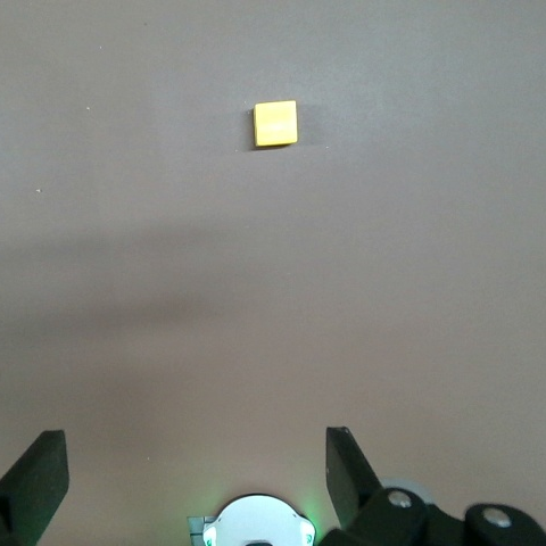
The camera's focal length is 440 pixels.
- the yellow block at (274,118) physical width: 5.2 centimetres
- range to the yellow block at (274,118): 55.4 centimetres
